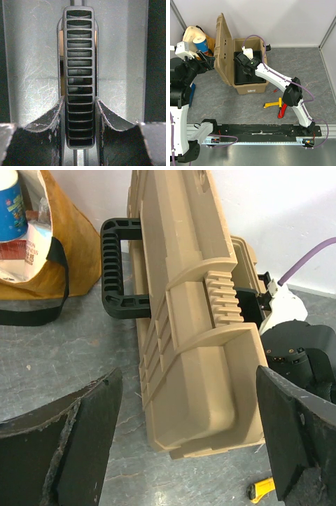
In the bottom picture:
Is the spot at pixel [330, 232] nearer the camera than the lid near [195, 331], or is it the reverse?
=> The lid near [195, 331] is closer to the camera.
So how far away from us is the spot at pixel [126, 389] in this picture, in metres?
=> Roughly 0.565 m from the viewpoint.
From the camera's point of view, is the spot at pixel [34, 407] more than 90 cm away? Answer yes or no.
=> no
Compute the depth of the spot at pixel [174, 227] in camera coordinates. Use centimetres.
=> Depth: 23.7 cm.
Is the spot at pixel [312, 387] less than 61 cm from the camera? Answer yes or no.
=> yes
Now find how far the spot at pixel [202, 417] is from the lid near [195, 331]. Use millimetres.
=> Straight line: 58 mm.
